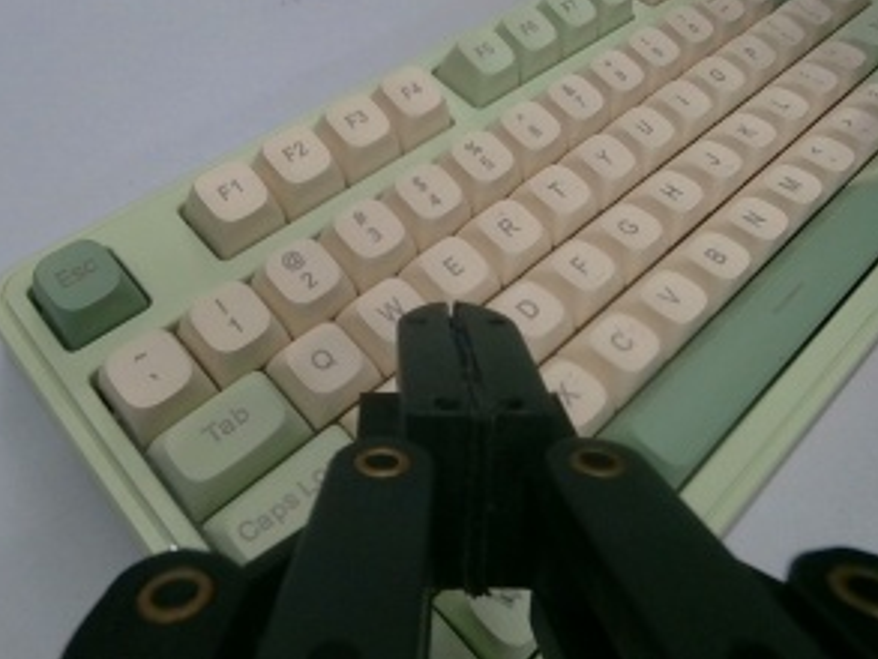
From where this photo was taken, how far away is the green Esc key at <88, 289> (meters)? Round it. 0.13 m
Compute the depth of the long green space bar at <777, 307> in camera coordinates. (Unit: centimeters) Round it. 15 cm
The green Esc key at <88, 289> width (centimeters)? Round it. 2 cm
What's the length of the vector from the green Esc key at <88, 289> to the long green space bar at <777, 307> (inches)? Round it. 6 in
